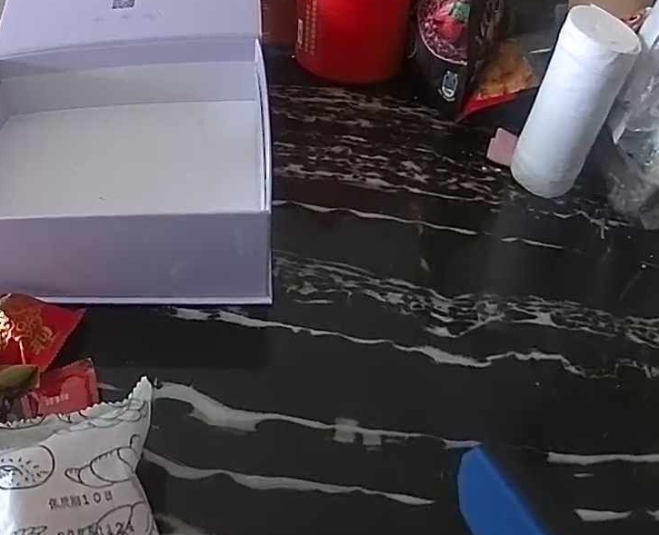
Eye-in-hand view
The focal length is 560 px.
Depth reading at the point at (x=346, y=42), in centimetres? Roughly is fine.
45

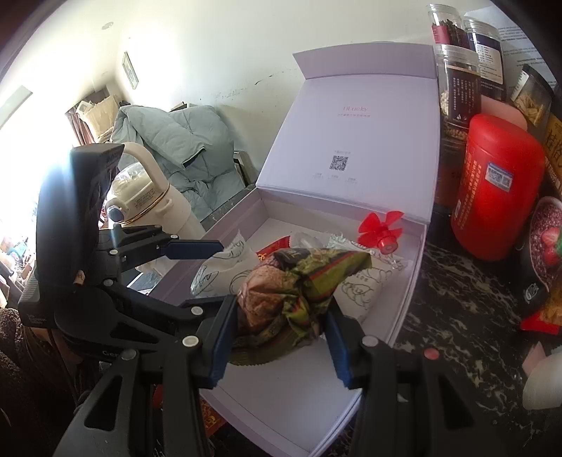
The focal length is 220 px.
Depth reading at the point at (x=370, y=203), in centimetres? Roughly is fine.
20

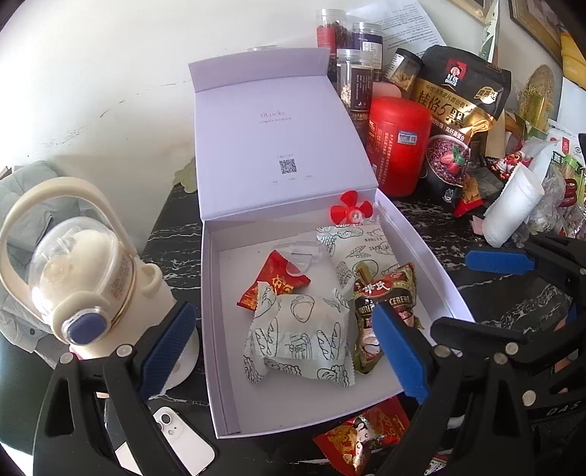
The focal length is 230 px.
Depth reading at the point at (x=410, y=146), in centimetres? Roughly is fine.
29

